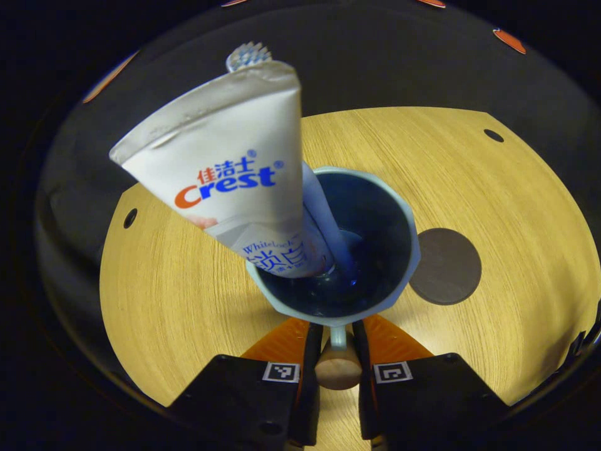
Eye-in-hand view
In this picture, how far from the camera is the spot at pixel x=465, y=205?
about 19.7 centimetres

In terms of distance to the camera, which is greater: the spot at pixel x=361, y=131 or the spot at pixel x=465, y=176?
the spot at pixel x=361, y=131

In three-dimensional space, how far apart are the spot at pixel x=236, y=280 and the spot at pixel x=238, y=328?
about 6.9 centimetres

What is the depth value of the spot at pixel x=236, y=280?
about 23.9 centimetres

